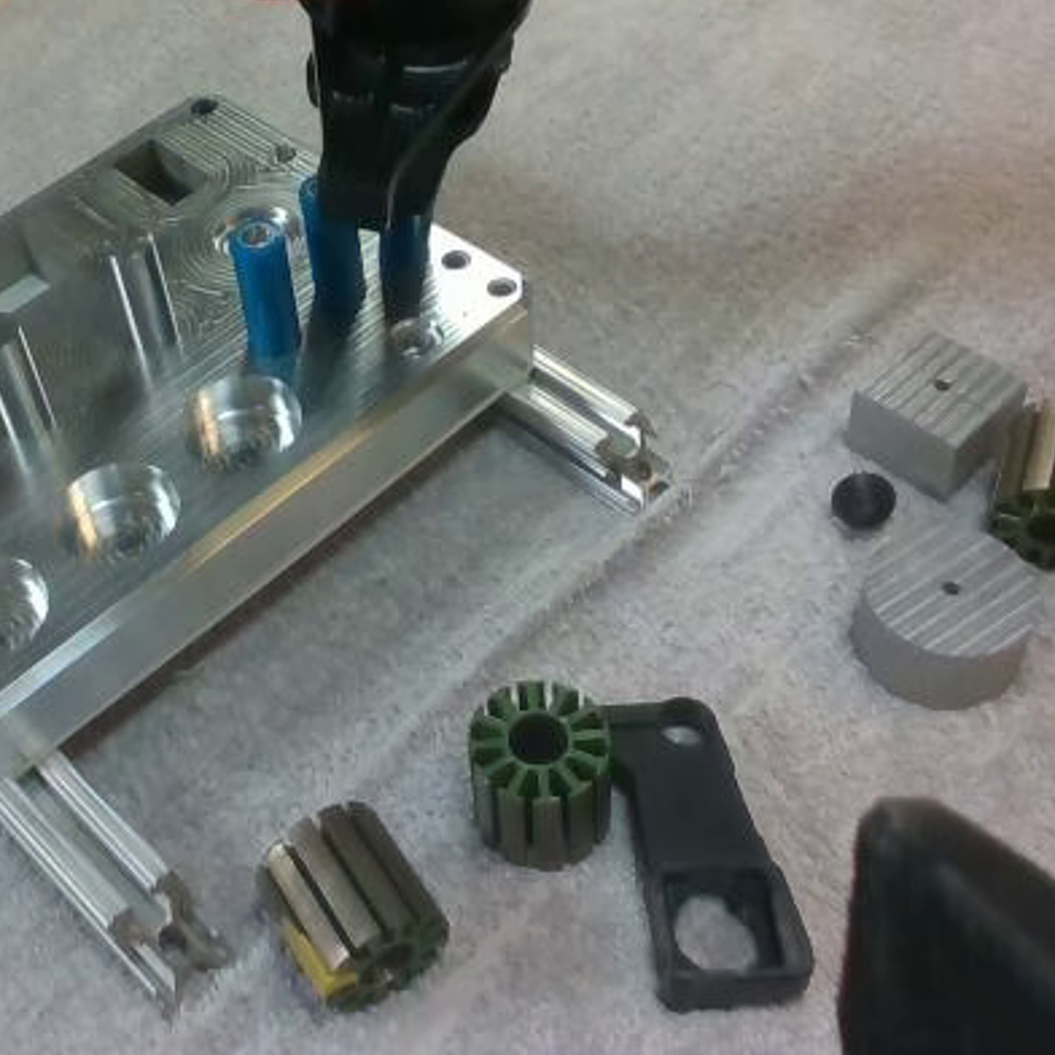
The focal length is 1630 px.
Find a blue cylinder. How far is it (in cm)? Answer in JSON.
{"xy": [254, 246], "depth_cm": 50.7}
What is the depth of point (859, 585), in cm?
51.4
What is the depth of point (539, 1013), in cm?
43.7
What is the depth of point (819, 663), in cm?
49.7
